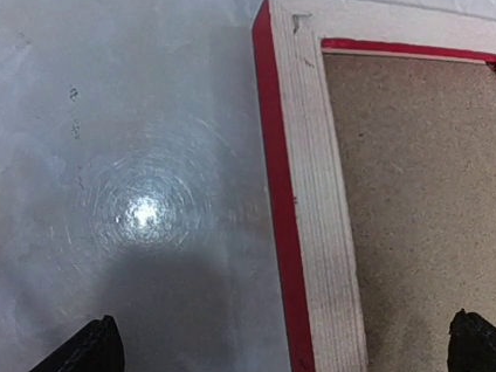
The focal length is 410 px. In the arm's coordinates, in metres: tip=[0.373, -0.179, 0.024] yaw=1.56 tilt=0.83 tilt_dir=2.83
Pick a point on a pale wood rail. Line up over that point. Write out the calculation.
Pale wood rail: at (318, 245)
Going straight down, the gripper lands at: (265, 335)
Offset right in the picture ≈ 0.010 m
Offset up in the picture ≈ 0.025 m
Picture right, in the arm's axes = (cos(yaw), sin(yaw)) = (cos(1.56), sin(1.56)) = (0.011, 1.000)
Picture up, in the arm's axes = (-sin(yaw), cos(yaw)) = (-1.000, 0.011)
Move = offset right × picture right + offset up × picture up = 0.010 × (0.011, 1.000) + 0.025 × (-1.000, 0.011) = (-0.025, 0.010) m
New position = tip + move = (0.373, -0.179) + (-0.025, 0.010) = (0.348, -0.169) m
Distance to move = √((-0.025)² + 0.010²) = 0.027 m
Lined up already (within 0.02 m)? 0.027 ≥ 0.02, so no
